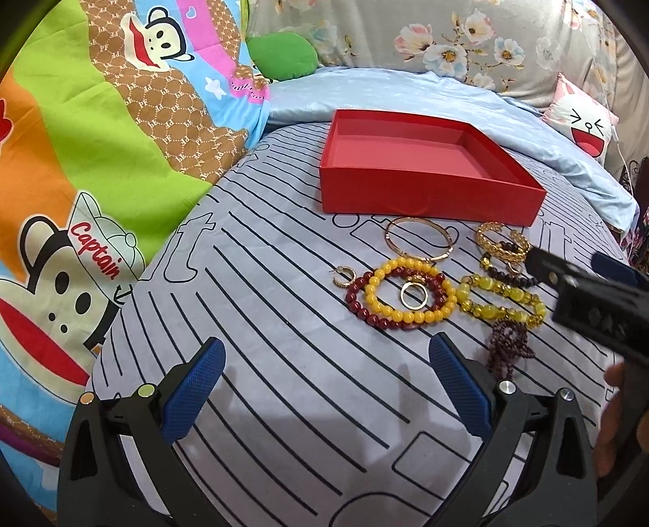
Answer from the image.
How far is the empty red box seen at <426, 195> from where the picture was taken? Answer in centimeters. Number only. 20.5
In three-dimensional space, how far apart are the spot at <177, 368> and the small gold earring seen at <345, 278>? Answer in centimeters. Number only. 13.3
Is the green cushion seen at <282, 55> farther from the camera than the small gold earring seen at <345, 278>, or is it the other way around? green cushion
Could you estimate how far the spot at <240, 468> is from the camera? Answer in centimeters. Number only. 9.7
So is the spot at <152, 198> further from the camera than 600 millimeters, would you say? no
